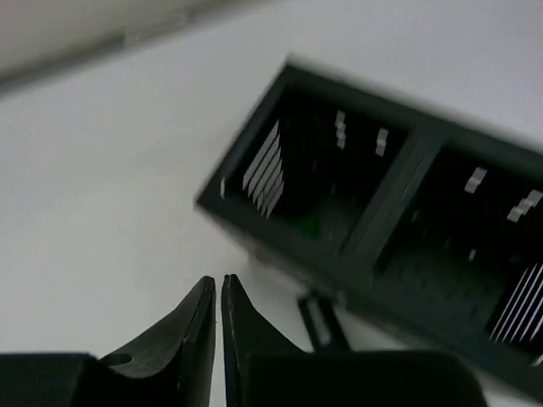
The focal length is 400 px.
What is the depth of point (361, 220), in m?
0.199
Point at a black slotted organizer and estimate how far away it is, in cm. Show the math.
Location: (396, 196)
Endpoints: (368, 315), (460, 125)
Size in pixels = √((460 − 368)² + (315 − 125)²) = 211 px
Physical size ≈ 10.6 cm
Distance = focal length × physical size / size in pixels = 400 × 10.6 / 211 = 20.1 cm
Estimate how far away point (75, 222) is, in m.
0.409
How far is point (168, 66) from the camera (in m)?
0.433
